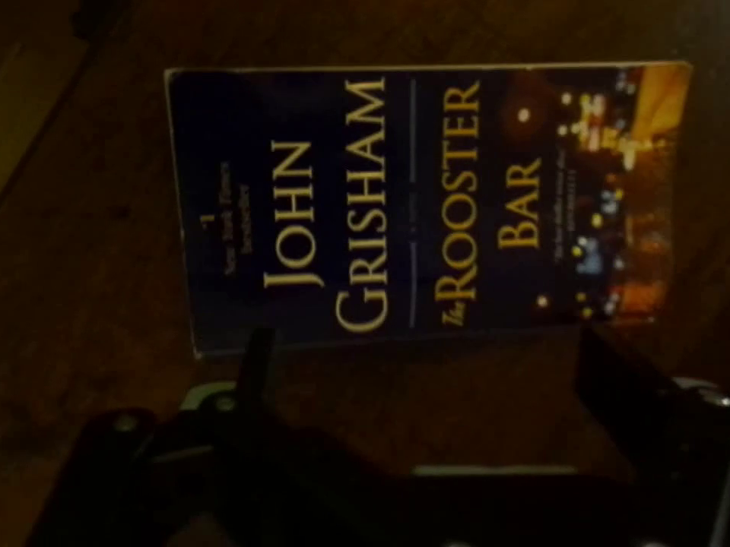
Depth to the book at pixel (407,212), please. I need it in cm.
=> The camera is separated from the book at pixel (407,212) by 20.9 cm.
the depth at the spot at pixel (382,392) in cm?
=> The spot at pixel (382,392) is at a depth of 25.3 cm.
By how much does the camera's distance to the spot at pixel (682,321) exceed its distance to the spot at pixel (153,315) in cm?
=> With the spot at pixel (153,315) set to zero depth, the spot at pixel (682,321) sits at 5.2 cm.
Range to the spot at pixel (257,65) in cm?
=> The camera sees the spot at pixel (257,65) at a depth of 21.1 cm.
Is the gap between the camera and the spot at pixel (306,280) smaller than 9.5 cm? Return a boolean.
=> False
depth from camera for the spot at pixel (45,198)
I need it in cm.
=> The image puts the spot at pixel (45,198) at a depth of 20.8 cm.
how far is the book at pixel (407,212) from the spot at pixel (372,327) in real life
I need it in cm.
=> The distance separating the spot at pixel (372,327) and the book at pixel (407,212) is roughly 4.7 cm.
